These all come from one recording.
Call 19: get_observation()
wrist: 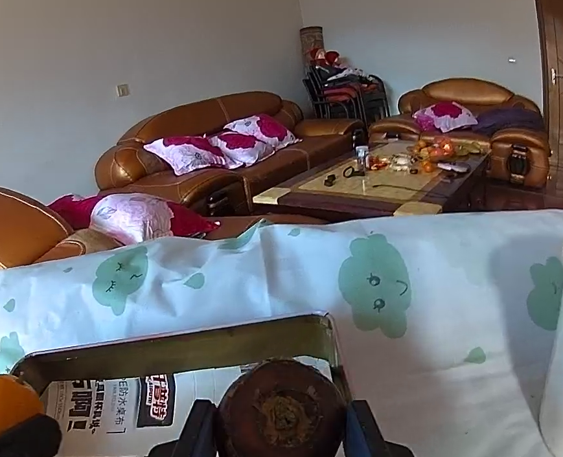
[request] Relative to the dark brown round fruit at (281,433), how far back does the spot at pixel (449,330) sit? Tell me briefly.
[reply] Around 0.12 meters deeper.
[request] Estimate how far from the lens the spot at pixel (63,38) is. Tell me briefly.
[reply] It's roughly 2.20 meters from the lens.
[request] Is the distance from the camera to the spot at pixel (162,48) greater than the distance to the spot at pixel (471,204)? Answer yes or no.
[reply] Yes.
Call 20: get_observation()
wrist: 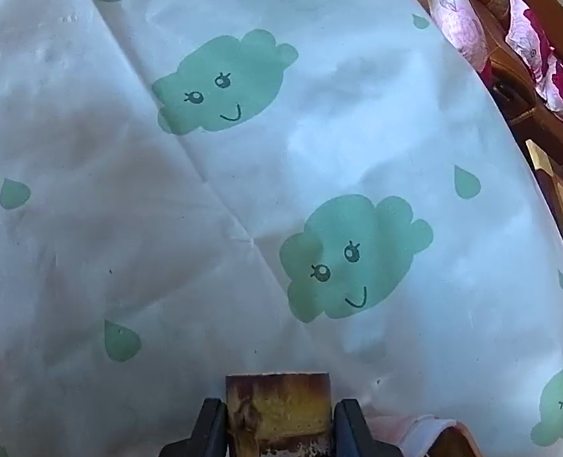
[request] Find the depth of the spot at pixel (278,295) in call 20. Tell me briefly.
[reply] The spot at pixel (278,295) in call 20 sits about 0.15 meters away.
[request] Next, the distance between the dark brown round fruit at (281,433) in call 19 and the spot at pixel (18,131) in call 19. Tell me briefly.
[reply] ~2.63 meters
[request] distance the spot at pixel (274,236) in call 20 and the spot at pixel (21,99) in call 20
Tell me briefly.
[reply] Best guess: 0.12 meters.
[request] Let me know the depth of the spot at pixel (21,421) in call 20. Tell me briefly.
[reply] 0.09 meters.
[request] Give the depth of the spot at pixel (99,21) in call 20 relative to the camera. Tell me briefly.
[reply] That's 0.17 meters.
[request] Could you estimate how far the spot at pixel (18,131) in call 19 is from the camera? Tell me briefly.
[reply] 2.04 meters.
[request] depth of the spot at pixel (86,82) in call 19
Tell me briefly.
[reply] It's roughly 2.40 meters from the lens.
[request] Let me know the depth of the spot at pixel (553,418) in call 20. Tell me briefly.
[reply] The spot at pixel (553,418) in call 20 sits about 0.14 meters away.
